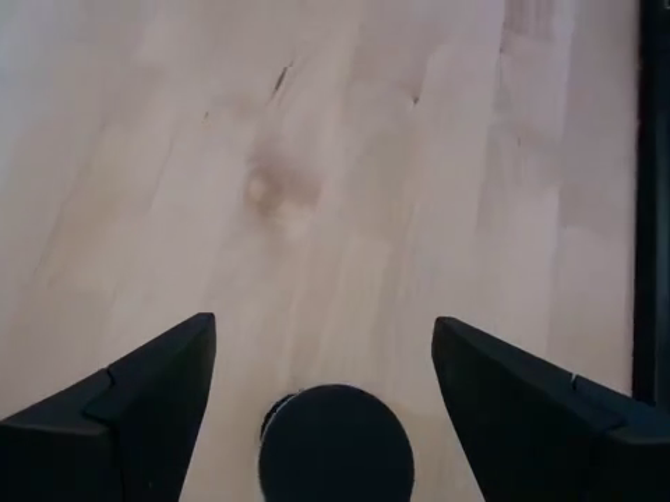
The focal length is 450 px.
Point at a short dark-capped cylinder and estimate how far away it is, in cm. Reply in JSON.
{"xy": [332, 442], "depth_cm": 13.3}
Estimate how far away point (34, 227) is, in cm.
25.3
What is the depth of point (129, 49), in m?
0.292
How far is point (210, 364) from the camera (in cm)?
10.1
